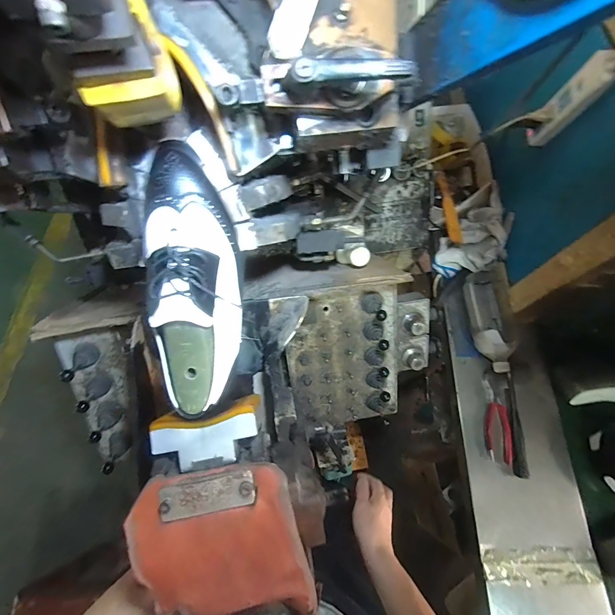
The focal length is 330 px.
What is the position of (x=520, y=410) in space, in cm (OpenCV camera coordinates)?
(46.8, 22.8, 72.2)

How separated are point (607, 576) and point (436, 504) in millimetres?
480

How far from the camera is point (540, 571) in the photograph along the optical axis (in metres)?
0.63

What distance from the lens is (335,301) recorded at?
2.181ft

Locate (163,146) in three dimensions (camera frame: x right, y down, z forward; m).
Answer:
(-0.152, -0.171, 0.348)

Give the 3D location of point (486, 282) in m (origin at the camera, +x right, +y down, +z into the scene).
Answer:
(0.459, -0.064, 0.841)

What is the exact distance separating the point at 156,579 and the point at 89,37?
41.3 cm

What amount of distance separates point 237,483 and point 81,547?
137.5 cm

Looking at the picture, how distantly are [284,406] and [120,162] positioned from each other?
0.41 m

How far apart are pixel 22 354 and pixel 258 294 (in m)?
1.61

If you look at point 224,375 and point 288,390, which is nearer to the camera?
point 224,375

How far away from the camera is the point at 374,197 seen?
0.84 metres

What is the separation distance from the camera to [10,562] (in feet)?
4.88

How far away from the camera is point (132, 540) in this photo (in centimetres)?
29.4

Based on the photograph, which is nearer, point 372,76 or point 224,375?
point 372,76

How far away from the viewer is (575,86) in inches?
22.01

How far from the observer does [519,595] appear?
0.62 m

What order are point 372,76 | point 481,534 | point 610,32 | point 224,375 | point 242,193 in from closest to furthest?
point 372,76 → point 224,375 → point 242,193 → point 610,32 → point 481,534

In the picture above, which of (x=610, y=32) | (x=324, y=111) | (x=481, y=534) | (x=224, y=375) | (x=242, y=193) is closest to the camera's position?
(x=324, y=111)

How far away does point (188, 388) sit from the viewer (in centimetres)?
31.3

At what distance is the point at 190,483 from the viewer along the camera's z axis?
11.82 inches

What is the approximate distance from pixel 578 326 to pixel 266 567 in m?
0.84

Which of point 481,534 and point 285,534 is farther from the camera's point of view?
point 481,534
